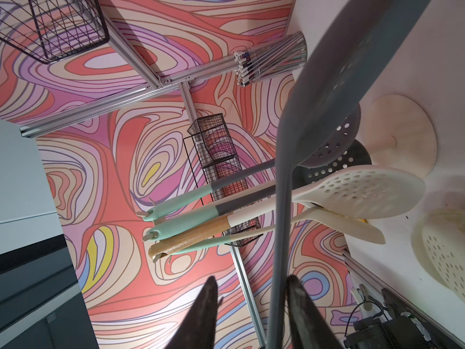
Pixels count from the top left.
Question: How far does the arm still need to advance before the fingertips are even with the wooden handle seen at (174, 244)? Report lengths in inches. Format: JSON
Answer: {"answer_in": 5.5}

Question: How far across, left or right, is the wooden handle seen at (174, 244) from the jaws? Report lengths in inches. Format: JSON Positive means right.
Answer: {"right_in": -4.3}

